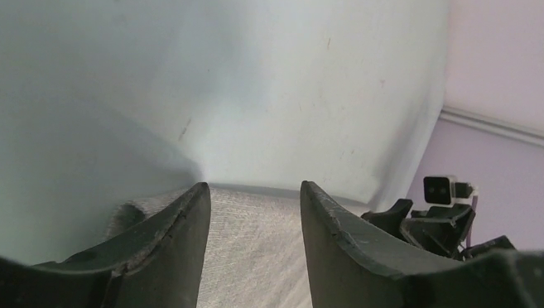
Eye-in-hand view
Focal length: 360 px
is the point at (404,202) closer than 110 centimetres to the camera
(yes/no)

Yes.

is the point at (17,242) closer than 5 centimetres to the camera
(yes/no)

No.

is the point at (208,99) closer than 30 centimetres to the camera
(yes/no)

Yes.

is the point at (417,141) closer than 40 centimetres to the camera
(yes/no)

No.

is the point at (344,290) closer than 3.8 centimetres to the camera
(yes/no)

No.

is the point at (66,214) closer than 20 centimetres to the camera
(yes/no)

Yes.

